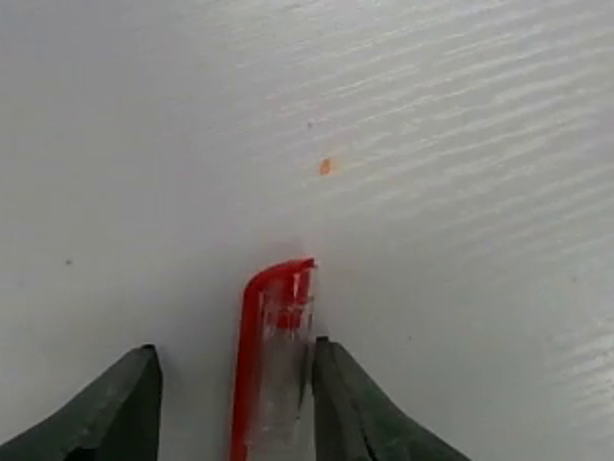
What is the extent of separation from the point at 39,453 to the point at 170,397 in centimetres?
6.2

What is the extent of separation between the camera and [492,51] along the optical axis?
145 mm

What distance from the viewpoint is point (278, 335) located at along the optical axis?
0.148 meters

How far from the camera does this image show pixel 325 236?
0.149 m

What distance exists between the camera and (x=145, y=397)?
12.7cm

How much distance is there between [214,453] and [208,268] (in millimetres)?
37

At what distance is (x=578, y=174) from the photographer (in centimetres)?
14.8

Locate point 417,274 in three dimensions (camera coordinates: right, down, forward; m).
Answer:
(0.020, 0.008, 0.150)

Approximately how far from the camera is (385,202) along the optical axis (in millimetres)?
148

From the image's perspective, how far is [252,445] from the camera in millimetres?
153

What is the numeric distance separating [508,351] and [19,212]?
9.6cm

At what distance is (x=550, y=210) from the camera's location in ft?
0.488

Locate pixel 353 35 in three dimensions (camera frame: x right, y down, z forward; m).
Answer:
(0.008, -0.035, 0.145)

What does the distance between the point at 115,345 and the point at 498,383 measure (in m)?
0.073

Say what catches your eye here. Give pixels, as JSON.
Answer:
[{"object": "small red-and-clear pen cap", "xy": [270, 371]}]
